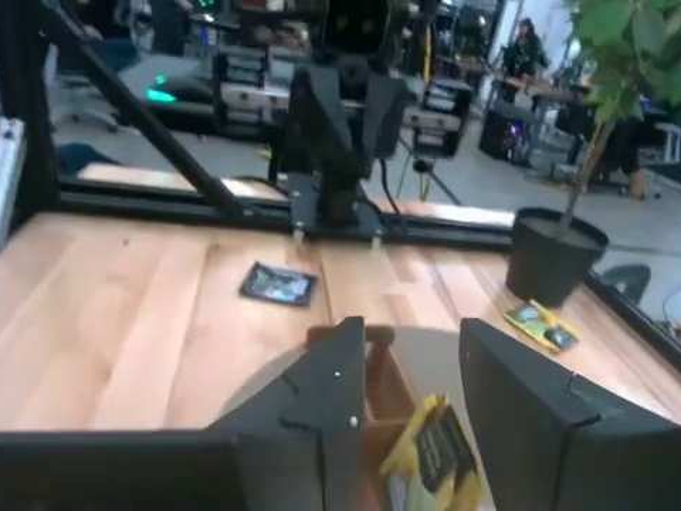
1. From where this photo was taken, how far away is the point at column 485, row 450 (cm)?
around 8.9 cm
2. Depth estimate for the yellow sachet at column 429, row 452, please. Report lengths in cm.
around 26.7 cm
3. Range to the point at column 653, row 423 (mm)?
around 59 mm
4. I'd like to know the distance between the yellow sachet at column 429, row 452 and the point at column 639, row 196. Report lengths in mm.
around 5269 mm
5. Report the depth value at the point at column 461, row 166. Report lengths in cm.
around 432.4 cm
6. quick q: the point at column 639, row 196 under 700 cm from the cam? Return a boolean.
true
